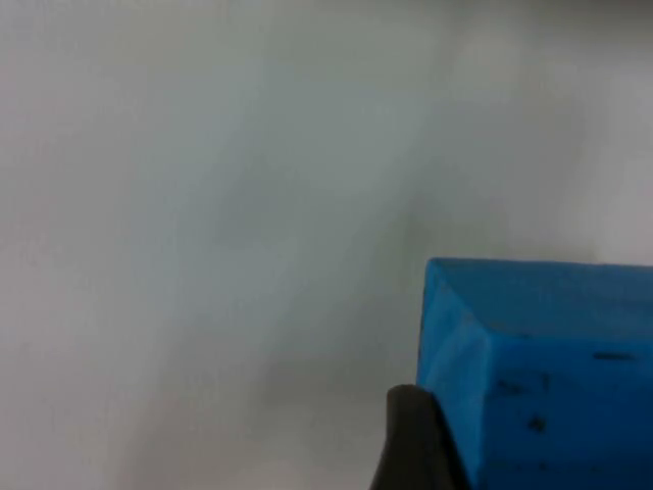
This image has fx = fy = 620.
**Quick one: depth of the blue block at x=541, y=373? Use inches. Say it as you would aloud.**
Three inches

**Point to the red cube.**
Not in frame

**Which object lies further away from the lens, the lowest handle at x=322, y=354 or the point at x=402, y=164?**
Lowest handle not found

